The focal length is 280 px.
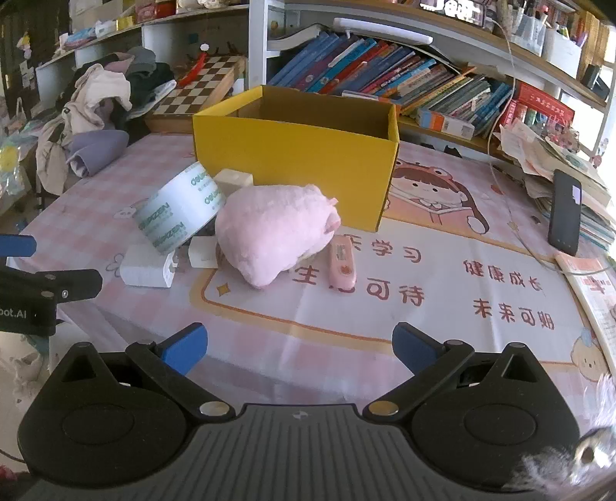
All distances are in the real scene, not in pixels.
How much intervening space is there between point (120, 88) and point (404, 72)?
673 mm

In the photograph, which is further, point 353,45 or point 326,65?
point 326,65

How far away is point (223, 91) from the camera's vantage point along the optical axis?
60.3 cm

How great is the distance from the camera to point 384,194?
0.31m

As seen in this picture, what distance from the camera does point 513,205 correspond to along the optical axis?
446mm

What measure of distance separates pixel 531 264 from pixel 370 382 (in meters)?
0.32

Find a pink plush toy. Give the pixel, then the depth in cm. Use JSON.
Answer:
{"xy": [273, 227], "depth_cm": 22.3}

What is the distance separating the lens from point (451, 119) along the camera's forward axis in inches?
22.46

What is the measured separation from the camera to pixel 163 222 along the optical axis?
0.21 meters

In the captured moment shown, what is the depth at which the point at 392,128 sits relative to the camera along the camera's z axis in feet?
1.06

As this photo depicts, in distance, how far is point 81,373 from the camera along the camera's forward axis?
6.3cm

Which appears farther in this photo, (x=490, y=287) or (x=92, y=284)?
(x=490, y=287)

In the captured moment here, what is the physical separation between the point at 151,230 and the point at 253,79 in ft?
1.88

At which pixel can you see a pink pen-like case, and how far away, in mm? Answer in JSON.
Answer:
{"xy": [342, 265], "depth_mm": 273}

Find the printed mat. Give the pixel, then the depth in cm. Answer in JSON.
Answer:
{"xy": [442, 278], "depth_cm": 29.5}

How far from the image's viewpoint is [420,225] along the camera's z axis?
0.37 meters

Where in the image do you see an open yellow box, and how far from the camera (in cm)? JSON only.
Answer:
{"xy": [296, 153], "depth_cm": 30.1}

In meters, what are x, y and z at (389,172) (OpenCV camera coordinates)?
(0.098, -0.089, 0.287)

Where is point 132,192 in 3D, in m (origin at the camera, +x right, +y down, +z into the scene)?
(-0.258, -0.100, 0.389)

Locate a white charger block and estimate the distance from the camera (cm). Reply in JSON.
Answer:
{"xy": [148, 267], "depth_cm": 24.5}

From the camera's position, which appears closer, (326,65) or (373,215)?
(373,215)

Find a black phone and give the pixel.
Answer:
(564,215)

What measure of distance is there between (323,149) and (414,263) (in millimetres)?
162
